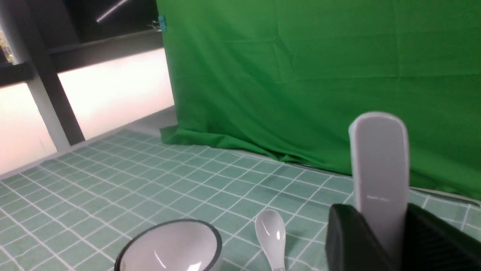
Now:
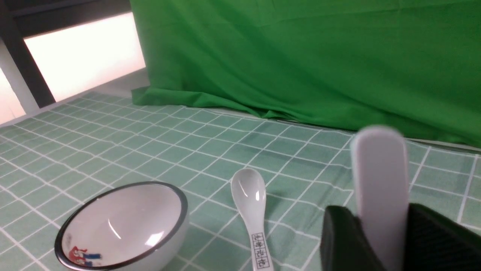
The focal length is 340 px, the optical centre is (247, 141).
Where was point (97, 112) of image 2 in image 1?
[130, 150]
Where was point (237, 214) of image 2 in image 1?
[261, 251]
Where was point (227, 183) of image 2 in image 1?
[251, 222]
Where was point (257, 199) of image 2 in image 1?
[278, 238]
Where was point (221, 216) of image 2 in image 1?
[247, 251]
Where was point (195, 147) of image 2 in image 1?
[220, 186]
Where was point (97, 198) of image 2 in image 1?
[147, 232]
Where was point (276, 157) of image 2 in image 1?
[292, 199]
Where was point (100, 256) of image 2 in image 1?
out of view
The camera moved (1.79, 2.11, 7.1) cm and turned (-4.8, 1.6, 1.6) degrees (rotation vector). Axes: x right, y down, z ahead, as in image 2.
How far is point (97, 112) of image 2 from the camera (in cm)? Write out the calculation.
Same point in image 1: (130, 150)
Lens distortion: small
Corrected for the turn = (130, 150) rotated by (4.8, -1.6, -1.6) degrees = (119, 125)
Parallax in x = 119 - 97 = 22 px
Pixels from centre = 119 - 247 = -128 px
Depth = (focal length * move right - pixels from centre * move ahead) / parallax = (340 * 1.79 - (-128) * 7.1) / 22 = (608.6 - (-908.8)) / 22 = 1517.4 / 22 = 69.0 cm
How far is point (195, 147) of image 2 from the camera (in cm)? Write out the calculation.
Same point in image 1: (220, 186)
Lens distortion: small
Corrected for the turn = (220, 186) rotated by (4.8, -1.6, -1.6) degrees = (212, 158)
Parallax in x = 212 - 195 = 17 px
Pixels from centre = 212 - 247 = -35 px
Depth = (focal length * move right - pixels from centre * move ahead) / parallax = (340 * 1.79 - (-35) * 7.1) / 17 = (608.6 - (-248.5)) / 17 = 857.1 / 17 = 50.4 cm
